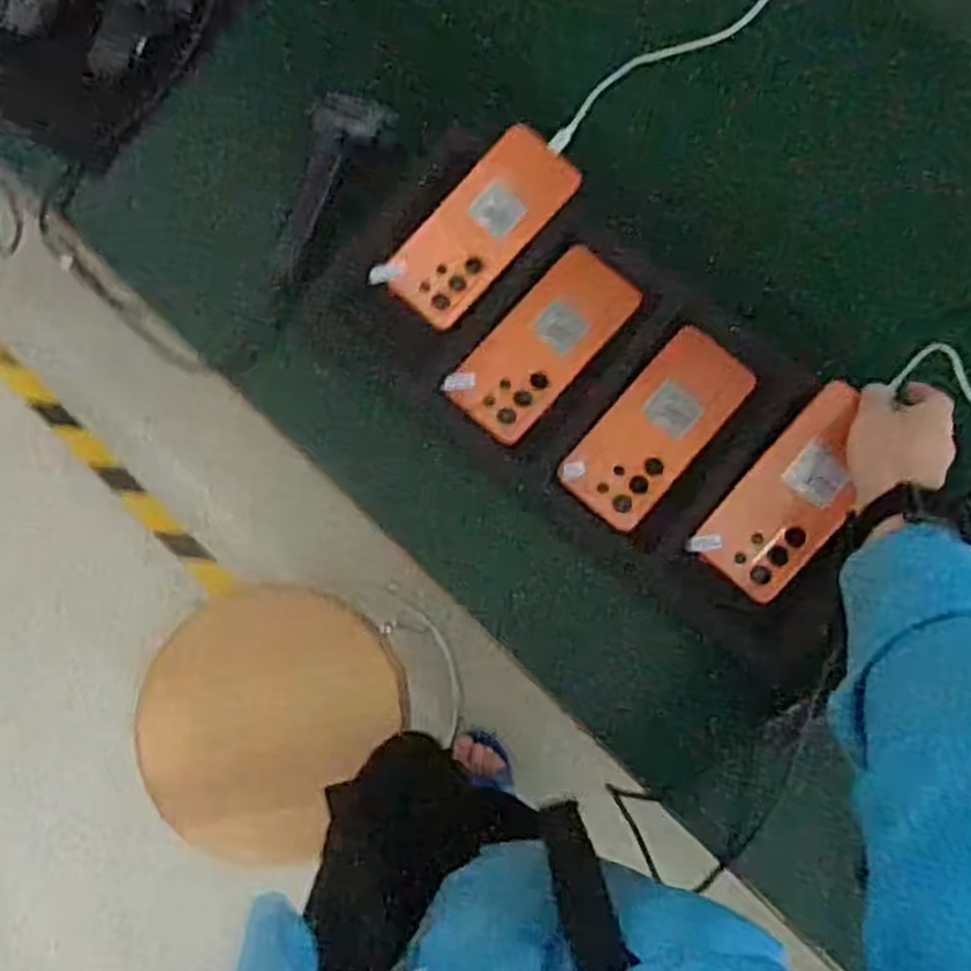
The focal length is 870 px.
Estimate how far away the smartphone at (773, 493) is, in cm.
66.4
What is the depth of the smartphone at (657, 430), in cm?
71.3
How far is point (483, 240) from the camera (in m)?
0.730
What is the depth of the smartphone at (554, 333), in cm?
72.1
